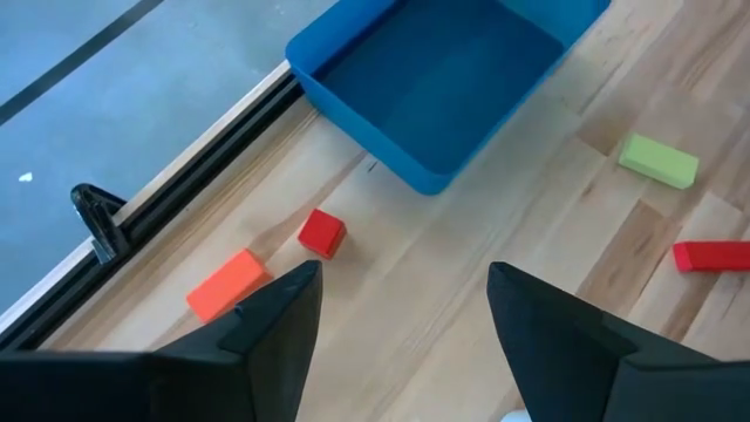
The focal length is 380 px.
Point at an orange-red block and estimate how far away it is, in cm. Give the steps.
Position in the image: (707, 257)
Edge pixels: (711, 242), (711, 271)
Span in the image = 271 − 242 = 29 px
Real span ≈ 2.5 cm
Distance = focal length × real span / span in the image = 380 × 2.5 / 29 = 32.8 cm
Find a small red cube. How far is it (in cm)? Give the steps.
Position in the image: (324, 230)
Edge pixels: (313, 251), (332, 216)
Span in the image = √((332 − 313)² + (251 − 216)²) = 40 px
Real span ≈ 3.3 cm
Distance = focal length × real span / span in the image = 380 × 3.3 / 40 = 31.4 cm
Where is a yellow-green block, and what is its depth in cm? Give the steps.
Position in the image: (652, 158)
Edge pixels: (625, 148), (695, 176)
Span in the image = √((695 − 625)² + (176 − 148)²) = 75 px
Real span ≈ 6.5 cm
Distance = focal length × real span / span in the image = 380 × 6.5 / 75 = 32.9 cm
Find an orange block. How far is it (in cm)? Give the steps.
Position in the image: (243, 276)
Edge pixels: (194, 311), (260, 261)
Span in the image = √((260 − 194)² + (311 − 261)²) = 83 px
Real span ≈ 6.2 cm
Distance = focal length × real span / span in the image = 380 × 6.2 / 83 = 28.4 cm
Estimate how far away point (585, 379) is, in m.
0.066
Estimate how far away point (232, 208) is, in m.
0.350
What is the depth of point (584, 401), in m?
0.066
